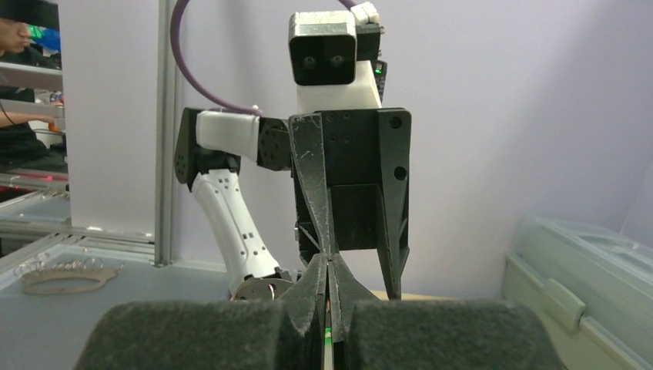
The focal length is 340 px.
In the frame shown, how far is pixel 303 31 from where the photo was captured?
19.9 centimetres

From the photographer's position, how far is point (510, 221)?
0.775 m

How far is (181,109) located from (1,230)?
663 mm

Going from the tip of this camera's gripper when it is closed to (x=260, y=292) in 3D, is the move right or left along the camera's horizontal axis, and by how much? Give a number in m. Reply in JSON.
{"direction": "left", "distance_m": 0.092}

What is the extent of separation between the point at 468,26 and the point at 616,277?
0.521 meters

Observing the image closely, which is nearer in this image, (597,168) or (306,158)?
(306,158)

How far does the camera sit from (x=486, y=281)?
2.656ft

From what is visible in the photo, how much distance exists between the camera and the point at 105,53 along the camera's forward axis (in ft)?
2.498

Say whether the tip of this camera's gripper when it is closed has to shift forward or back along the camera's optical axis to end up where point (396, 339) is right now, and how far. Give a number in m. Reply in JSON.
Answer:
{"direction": "back", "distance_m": 0.116}

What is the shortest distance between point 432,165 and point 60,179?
4.451ft

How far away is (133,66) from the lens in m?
0.760

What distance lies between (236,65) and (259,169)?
0.219 meters

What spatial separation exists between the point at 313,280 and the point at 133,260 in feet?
2.540

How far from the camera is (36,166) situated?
4.497 ft

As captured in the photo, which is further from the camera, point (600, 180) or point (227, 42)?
point (600, 180)

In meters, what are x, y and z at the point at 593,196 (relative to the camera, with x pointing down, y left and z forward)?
(0.015, -0.601, 0.762)

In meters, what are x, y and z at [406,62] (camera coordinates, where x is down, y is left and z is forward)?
(-0.262, -0.152, 0.690)

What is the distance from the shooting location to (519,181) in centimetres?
75.3

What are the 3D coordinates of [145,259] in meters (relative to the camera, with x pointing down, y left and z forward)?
(0.157, 0.421, 0.745)

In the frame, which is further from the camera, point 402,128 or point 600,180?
point 600,180

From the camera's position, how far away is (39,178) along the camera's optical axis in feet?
4.099

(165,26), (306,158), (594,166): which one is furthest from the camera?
(594,166)

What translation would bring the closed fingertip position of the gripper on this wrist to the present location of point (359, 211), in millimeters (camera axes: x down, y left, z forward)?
(-11, -21, 89)

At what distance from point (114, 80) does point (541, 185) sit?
101.8 cm

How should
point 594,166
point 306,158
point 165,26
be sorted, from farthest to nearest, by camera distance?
point 594,166 > point 165,26 > point 306,158

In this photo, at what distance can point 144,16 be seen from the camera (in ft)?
2.390

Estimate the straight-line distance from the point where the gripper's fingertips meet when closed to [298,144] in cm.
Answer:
8.5
